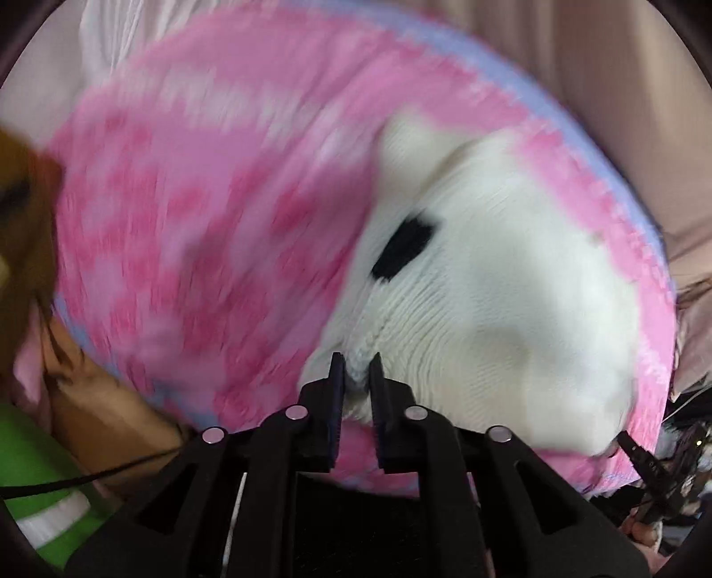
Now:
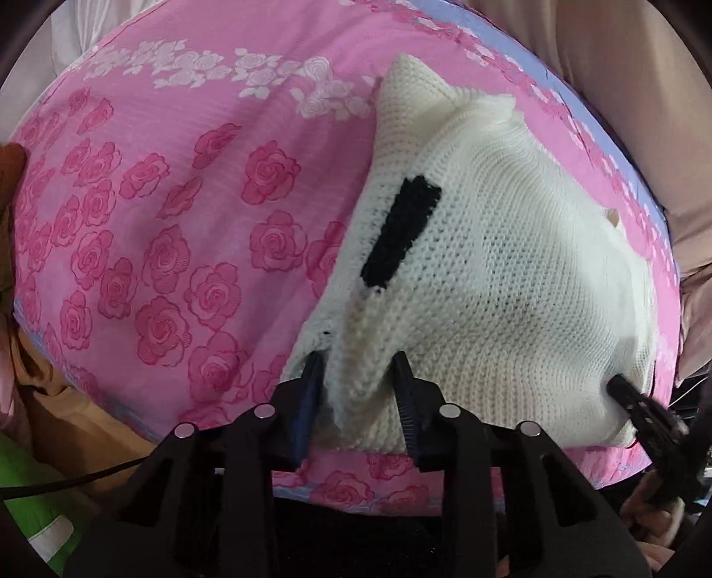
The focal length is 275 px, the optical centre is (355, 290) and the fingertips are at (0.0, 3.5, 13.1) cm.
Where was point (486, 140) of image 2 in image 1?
[476, 182]
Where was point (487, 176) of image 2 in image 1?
[476, 214]
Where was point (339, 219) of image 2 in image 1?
[349, 246]
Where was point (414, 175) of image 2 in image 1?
[409, 218]
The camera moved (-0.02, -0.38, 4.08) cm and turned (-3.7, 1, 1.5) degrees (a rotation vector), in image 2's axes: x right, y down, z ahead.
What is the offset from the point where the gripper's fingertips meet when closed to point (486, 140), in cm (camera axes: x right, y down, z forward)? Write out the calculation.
In image 1: (476, 182)
Lens distortion: too large to triangulate
Depth ~ 14.7 cm
Right of the camera ~ 8.7 cm
Down from the camera ~ -10.0 cm
Offset = (right, down, depth) - fingertips = (8.7, -10.0, 14.7) - (0.0, 3.5, 13.1) = (8.7, -13.5, 1.6) cm
Is that point where the fingertips would close? no
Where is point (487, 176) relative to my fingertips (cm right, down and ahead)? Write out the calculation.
In image 1: (476, 214)
Lens distortion: too large to triangulate
Depth ~ 13.6 cm
Right of the camera ~ 7.7 cm
Down from the camera ~ -6.6 cm
Offset = (right, down, depth) - fingertips = (7.7, -6.6, 13.6) - (0.0, 3.5, 13.1) = (7.7, -10.1, 0.5) cm
Is that point where the fingertips would close? no
